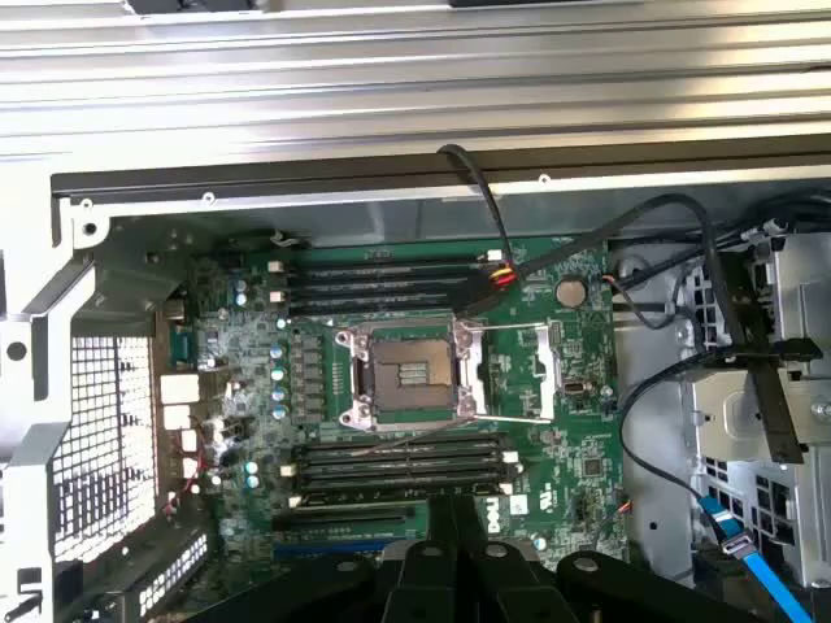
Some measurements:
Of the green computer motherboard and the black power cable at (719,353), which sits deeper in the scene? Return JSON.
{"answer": "green computer motherboard"}
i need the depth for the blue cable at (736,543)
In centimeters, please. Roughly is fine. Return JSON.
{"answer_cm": 25}
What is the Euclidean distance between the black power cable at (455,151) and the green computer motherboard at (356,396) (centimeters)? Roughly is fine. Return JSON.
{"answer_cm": 20}
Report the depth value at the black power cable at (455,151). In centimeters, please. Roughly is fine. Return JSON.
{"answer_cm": 21}
